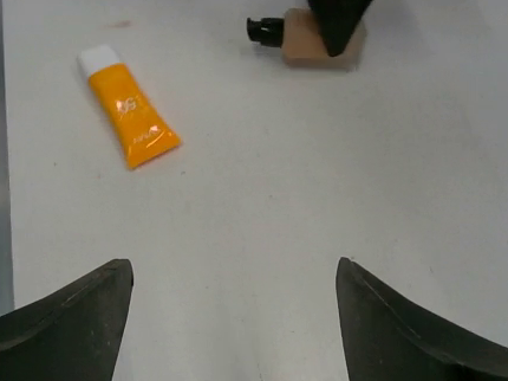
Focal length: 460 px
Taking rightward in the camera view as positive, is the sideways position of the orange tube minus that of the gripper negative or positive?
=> negative
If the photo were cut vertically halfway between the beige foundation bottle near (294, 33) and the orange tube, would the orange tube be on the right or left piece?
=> left
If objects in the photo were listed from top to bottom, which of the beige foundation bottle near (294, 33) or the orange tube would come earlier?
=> the beige foundation bottle
